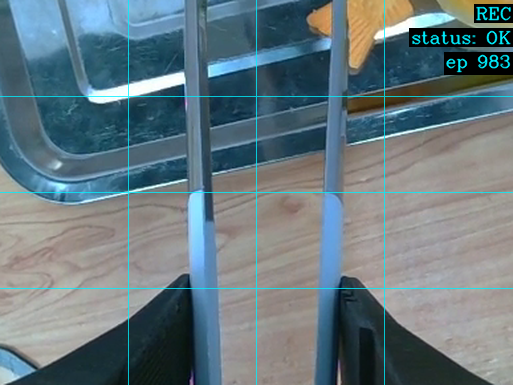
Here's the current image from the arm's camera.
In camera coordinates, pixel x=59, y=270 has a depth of 264 mm.
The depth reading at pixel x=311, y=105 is 240 mm.
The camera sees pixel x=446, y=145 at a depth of 234 mm.
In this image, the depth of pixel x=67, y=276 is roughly 264 mm.
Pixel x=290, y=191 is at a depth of 246 mm.
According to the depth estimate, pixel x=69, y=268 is 263 mm from the camera.
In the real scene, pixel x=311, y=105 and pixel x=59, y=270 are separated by 136 mm, point to point.
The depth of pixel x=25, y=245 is 266 mm.
